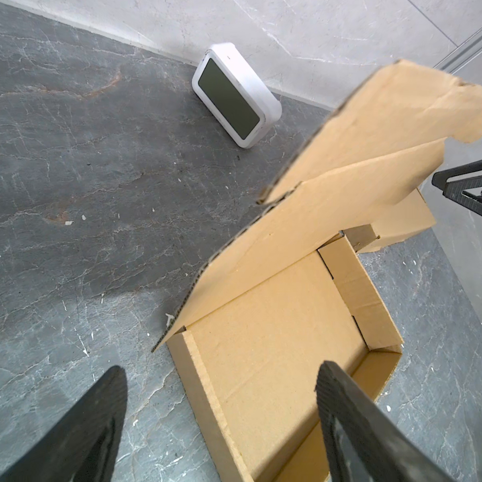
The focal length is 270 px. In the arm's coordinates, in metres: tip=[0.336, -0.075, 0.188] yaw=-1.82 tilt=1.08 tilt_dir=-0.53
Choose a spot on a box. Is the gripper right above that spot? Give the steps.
Box: pixel (284, 307)
Going straight down, the gripper lands at: (123, 396)
Error right in the picture ≈ 0.187 m
Error up in the picture ≈ 0.095 m
Picture right, in the arm's axes = (cos(yaw), sin(yaw)) = (cos(-1.82), sin(-1.82)) = (-0.247, -0.969)
Picture up, in the arm's axes = (-sin(yaw), cos(yaw)) = (0.969, -0.247)
Move = error right * picture right + error up * picture up = 0.187 * (-0.247, -0.969) + 0.095 * (0.969, -0.247) = (0.046, -0.205) m
Goal = tip + move = (0.336, -0.075) + (0.046, -0.205) = (0.382, -0.280) m
Length of the move = sqrt(0.046^2 + (-0.205)^2) = 0.210 m
Lined up (within 0.02 m)? 0.210 >= 0.02, so no
